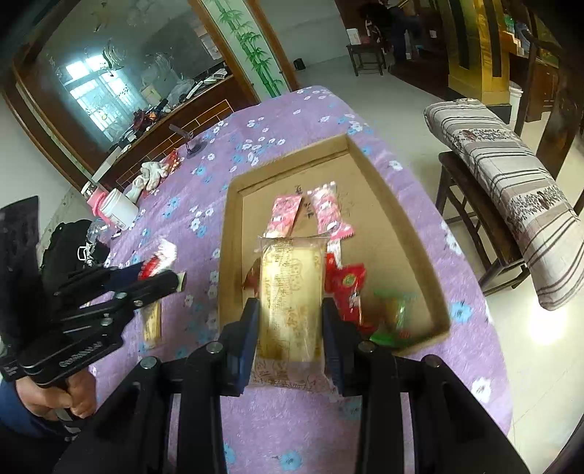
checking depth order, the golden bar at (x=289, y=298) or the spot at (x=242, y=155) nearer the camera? golden bar at (x=289, y=298)
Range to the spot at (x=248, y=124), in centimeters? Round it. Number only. 56
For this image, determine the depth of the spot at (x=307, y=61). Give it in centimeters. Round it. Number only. 318
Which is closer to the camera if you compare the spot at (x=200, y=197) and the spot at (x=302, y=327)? spot at (x=302, y=327)
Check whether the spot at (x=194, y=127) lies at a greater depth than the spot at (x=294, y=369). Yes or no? Yes
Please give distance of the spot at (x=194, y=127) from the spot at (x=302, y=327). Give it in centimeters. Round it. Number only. 134
